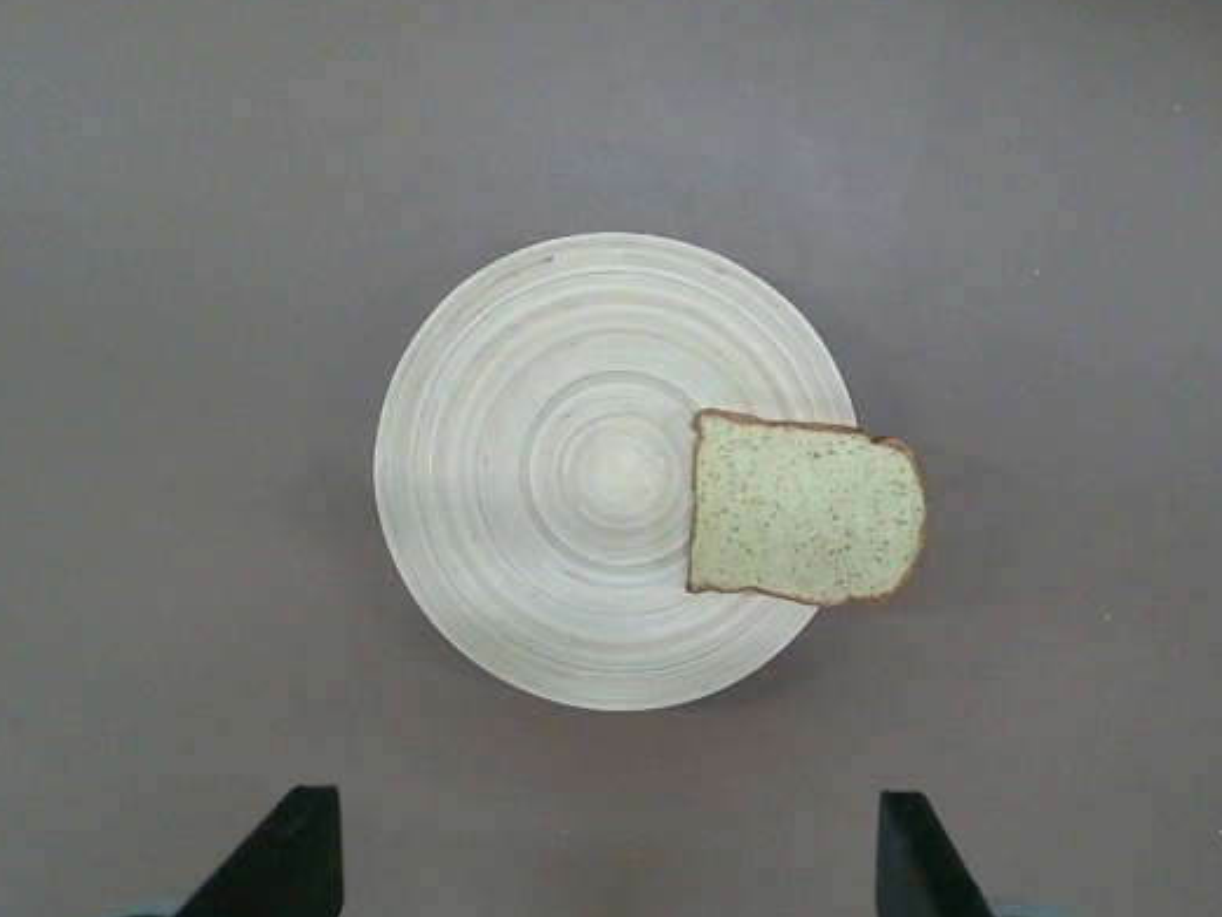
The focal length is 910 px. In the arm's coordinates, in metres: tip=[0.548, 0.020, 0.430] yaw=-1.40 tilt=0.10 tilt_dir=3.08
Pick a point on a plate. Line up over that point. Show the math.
Plate: at (547, 395)
Spot straight below the gripper: (669, 442)
Offset right in the picture ≈ -0.076 m
Offset up in the picture ≈ 0.032 m
Picture right, in the arm's axes = (cos(yaw), sin(yaw)) = (cos(-1.40), sin(-1.40)) = (0.170, -0.985)
Picture up, in the arm's axes = (-sin(yaw), cos(yaw)) = (0.985, 0.170)
Move = offset right × picture right + offset up × picture up = -0.076 × (0.170, -0.985) + 0.032 × (0.985, 0.170) = (0.019, 0.080) m
Goal = tip + move = (0.548, 0.020) + (0.019, 0.080) = (0.567, 0.100) m
Length of the move = √(0.019² + 0.080²) = 0.082 m
Lined up to begin with (within 0.02 m)? 0.082 ≥ 0.02, so no
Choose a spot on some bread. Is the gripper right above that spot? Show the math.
Bread: at (808, 507)
Spot straight below the gripper: (669, 442)
Offset right in the picture ≈ 0.083 m
Offset up in the picture ≈ -0.035 m
Picture right, in the arm's axes = (cos(yaw), sin(yaw)) = (cos(-1.40), sin(-1.40)) = (0.170, -0.985)
Picture up, in the arm's axes = (-sin(yaw), cos(yaw)) = (0.985, 0.170)
Move = offset right × picture right + offset up × picture up = 0.083 × (0.170, -0.985) + (-0.035) × (0.985, 0.170) = (-0.020, -0.088) m
Goal = tip + move = (0.548, 0.020) + (-0.020, -0.088) = (0.528, -0.068) m
Length of the move = √((-0.020)² + (-0.088)²) = 0.090 m
Lined up (within 0.02 m)? 0.090 ≥ 0.02, so no
